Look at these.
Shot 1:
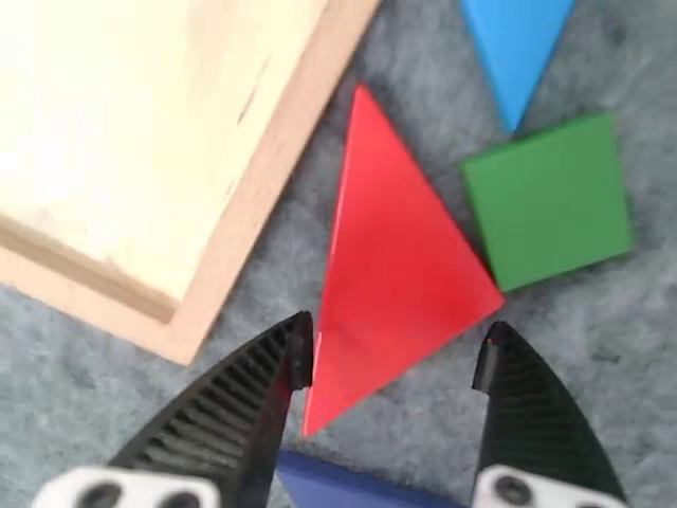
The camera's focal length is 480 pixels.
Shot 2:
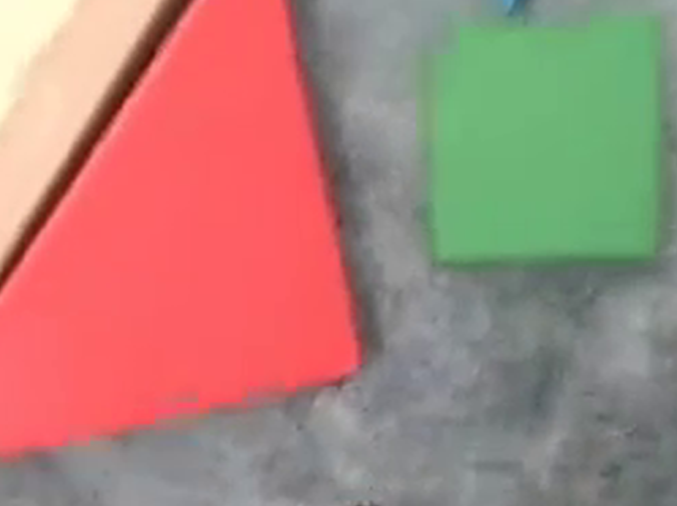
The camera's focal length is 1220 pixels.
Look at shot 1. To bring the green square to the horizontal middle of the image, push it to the left.
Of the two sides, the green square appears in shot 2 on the right.
